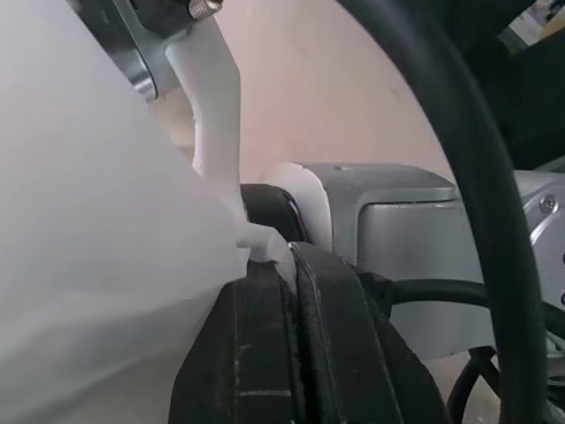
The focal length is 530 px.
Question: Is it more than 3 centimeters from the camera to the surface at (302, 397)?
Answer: Yep

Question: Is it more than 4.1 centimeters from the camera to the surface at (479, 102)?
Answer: Yep

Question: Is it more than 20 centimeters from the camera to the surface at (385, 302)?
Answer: Nope

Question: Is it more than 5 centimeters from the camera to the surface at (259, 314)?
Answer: Yep

